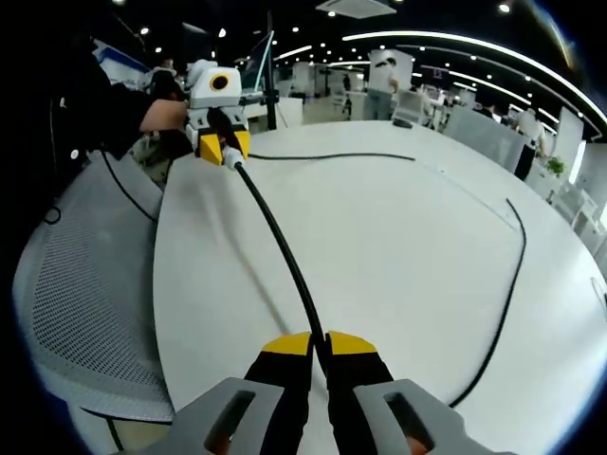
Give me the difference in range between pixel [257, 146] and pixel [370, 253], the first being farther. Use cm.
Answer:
Pixel [257, 146] sits 29.3 centimeters further back.
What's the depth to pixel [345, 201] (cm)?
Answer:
29.6 centimeters, roughly.
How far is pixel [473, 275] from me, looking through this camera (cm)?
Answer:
Depth: 18.6 centimeters.
